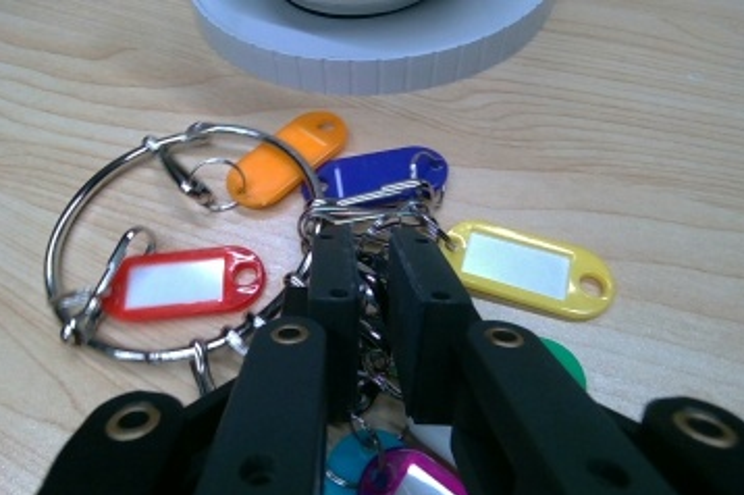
For the longest reach from an image edge to the yellow tag at pixel [526, 269], should the arm enter from the right or left edge?
left
Reading across the image the way English is read, which one comes later, the red tag at pixel [188, 283] or the orange tag at pixel [314, 132]?
the orange tag
The arm nudges the yellow tag at pixel [526, 269] directly toward the red tag at pixel [188, 283]. In which image direction does the yellow tag at pixel [526, 269] move, left or right?
left
